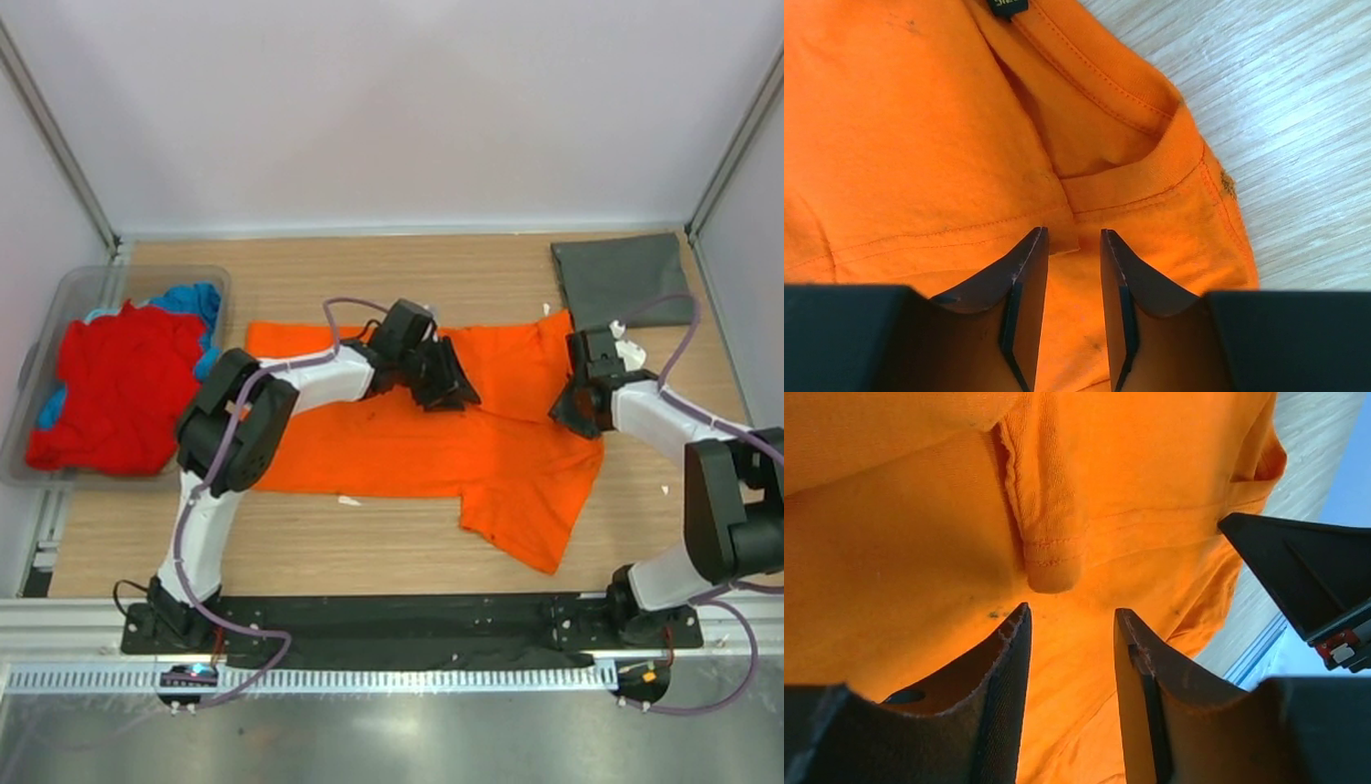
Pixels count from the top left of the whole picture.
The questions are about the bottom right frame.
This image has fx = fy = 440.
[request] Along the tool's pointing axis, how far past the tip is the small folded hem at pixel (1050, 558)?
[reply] 0.017 metres
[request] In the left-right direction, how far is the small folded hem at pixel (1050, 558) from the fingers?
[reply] 0.008 metres left
